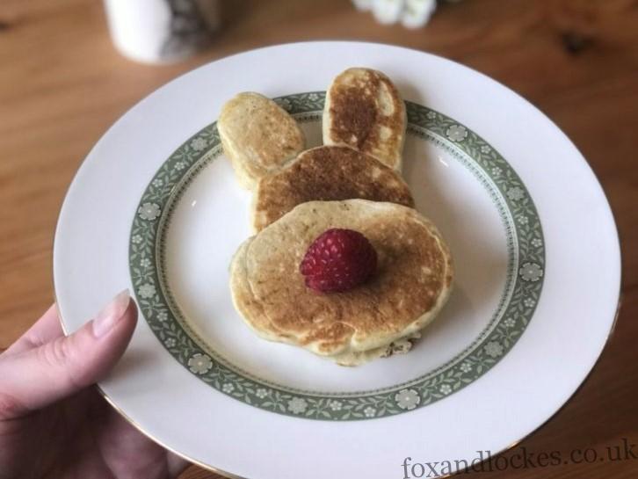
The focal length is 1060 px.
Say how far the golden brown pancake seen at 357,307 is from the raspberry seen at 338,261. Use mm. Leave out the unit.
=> 22
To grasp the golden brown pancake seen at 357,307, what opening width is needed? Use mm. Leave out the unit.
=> 76
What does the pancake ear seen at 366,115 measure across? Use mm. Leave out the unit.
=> 35
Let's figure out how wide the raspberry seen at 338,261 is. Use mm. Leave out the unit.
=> 25
